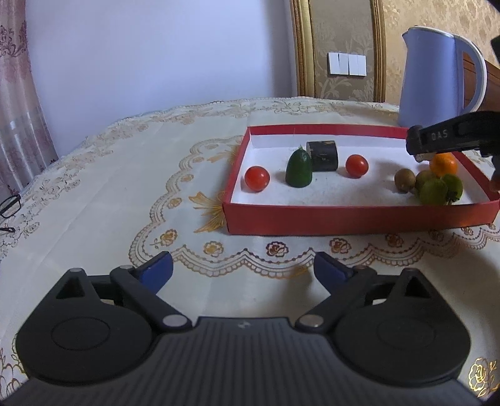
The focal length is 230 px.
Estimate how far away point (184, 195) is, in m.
0.257
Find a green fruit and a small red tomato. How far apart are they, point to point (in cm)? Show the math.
Green fruit: at (299, 168), depth ≈ 23.7 cm
Small red tomato: at (257, 178), depth ≈ 23.8 cm
Difference in the image plane ≈ 4.5 cm
Depth difference = 23.8 − 23.7 = 0.1 cm
Straight-line distance = √(difference in the image plane² + depth difference²) = √(4.5² + 0.1²) = 4.5 cm
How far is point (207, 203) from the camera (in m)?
0.242
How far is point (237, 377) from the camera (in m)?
0.042
